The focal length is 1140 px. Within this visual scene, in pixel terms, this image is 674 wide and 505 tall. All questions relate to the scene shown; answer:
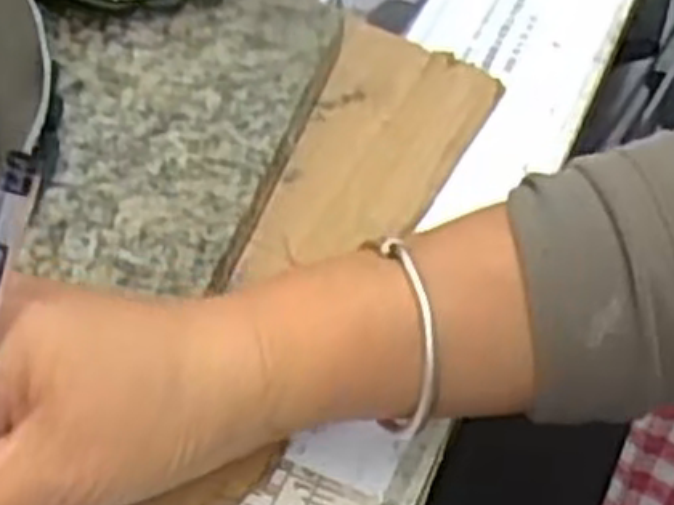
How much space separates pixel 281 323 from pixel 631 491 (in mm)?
197

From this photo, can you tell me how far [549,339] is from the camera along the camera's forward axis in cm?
33.1

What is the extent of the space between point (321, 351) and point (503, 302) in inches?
2.15

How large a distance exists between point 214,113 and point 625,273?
180 mm

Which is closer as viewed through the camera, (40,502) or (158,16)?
(40,502)

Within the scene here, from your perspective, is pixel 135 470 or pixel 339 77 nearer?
pixel 135 470

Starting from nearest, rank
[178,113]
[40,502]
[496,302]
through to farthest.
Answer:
[40,502], [496,302], [178,113]

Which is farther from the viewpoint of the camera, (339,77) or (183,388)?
(339,77)

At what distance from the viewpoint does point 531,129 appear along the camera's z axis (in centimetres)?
47.6

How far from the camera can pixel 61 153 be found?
42.4 cm

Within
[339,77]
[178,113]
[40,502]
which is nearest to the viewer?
[40,502]

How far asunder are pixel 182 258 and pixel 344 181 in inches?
3.20

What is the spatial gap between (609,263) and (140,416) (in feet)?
0.459

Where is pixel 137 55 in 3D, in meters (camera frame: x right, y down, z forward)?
(-0.078, -0.077, 0.454)

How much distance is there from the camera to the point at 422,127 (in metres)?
0.467

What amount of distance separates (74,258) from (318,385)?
0.383 ft

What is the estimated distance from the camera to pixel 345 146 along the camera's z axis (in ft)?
1.514

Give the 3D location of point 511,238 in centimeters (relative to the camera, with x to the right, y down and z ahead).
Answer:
(5.2, -0.4, 33.8)

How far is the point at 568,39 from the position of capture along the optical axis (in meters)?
0.504

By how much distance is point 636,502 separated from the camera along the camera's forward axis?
44.7 centimetres

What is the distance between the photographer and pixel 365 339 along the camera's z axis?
1.078 ft

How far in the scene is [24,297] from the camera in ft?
0.982

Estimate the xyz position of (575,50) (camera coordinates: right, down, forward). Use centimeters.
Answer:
(10.4, -8.8, 50.2)
